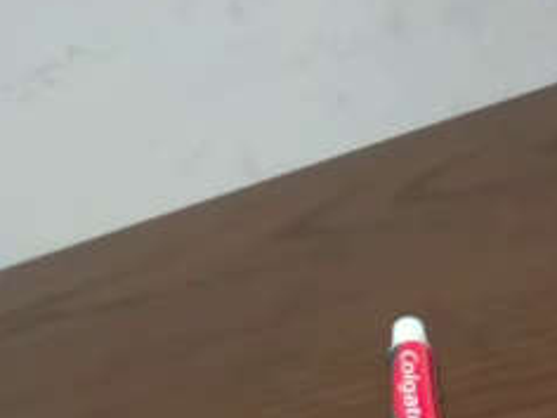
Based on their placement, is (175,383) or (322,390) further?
(175,383)

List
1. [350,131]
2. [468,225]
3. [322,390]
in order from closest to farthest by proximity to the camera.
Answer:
[322,390] → [468,225] → [350,131]

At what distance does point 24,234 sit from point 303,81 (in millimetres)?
262

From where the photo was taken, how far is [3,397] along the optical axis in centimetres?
49.4

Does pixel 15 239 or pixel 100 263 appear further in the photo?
pixel 15 239

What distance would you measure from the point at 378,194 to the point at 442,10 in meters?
0.15

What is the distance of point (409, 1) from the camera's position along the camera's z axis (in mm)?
572

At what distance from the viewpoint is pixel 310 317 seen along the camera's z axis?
0.44m

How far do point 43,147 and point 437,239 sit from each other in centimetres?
32.6

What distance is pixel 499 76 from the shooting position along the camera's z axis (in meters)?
0.60

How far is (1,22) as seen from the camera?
58.2 centimetres

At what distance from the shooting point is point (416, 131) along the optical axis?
0.62 meters

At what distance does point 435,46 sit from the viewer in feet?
1.93

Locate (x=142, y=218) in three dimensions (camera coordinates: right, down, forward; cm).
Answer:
(-10.9, 0.9, 65.4)

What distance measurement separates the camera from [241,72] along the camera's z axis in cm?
59.7

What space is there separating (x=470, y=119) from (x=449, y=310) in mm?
243

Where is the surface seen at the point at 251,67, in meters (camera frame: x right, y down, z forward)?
(-0.018, -0.107, 0.595)

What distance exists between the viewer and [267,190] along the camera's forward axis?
62.1 centimetres

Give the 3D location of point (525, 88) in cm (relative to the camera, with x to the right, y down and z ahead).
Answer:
(20.0, -9.7, 60.2)

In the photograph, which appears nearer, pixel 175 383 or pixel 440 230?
pixel 175 383

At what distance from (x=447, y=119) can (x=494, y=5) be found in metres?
0.10

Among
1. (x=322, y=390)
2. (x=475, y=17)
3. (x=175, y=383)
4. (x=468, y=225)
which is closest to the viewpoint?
(x=322, y=390)

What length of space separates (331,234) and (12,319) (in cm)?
24.4
